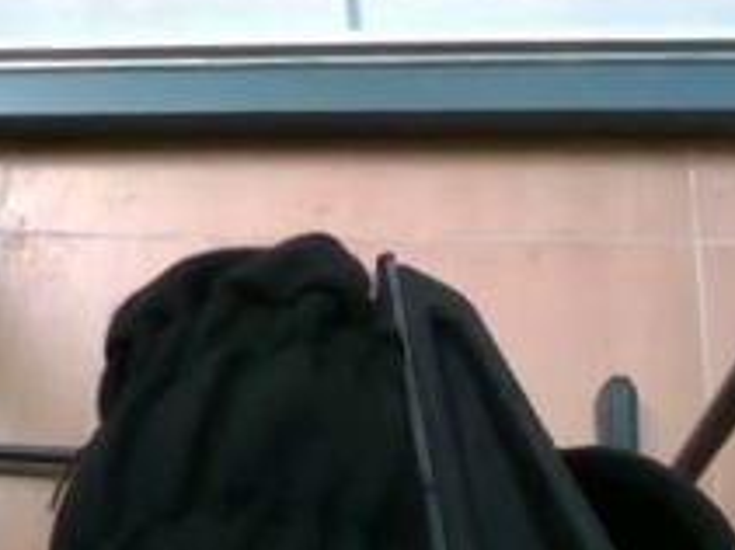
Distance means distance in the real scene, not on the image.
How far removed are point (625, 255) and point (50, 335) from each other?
0.665 meters

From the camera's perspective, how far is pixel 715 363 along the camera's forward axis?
124.4 centimetres

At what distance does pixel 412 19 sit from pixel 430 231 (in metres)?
0.256

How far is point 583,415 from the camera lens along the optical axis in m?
1.219

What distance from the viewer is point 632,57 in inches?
53.87

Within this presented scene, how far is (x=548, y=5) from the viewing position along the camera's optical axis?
133.8 centimetres

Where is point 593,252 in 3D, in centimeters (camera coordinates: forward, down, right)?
(130.8, -2.3, 25.2)

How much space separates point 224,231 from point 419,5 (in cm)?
34.8

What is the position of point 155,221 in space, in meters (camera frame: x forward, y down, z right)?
(1.359, -0.064, -0.258)

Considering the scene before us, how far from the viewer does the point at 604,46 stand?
4.505ft

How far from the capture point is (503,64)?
137.7 centimetres

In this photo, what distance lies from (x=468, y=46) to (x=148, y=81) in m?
0.390

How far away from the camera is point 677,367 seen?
1241 mm

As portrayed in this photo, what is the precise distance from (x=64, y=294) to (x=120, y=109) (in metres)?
0.237

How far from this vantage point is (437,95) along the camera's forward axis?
1356 millimetres

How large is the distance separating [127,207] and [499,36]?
0.490 metres

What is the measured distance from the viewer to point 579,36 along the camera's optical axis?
1.373 metres

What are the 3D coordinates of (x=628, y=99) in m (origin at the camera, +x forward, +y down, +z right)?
(1.332, -0.197, 0.294)
